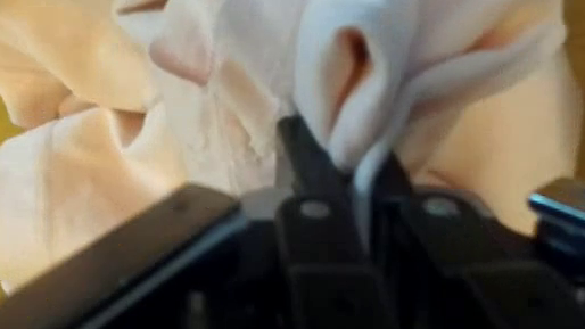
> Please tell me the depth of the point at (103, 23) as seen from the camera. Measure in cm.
Approximately 23.3 centimeters
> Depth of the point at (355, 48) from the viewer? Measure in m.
Approximately 0.151 meters
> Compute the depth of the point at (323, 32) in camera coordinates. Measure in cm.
Approximately 15.0 centimeters
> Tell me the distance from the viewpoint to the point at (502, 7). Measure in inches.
Approximately 6.2 inches
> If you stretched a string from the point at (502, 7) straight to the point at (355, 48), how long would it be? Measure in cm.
Approximately 2.9 centimeters
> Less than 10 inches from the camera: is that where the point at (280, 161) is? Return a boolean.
True
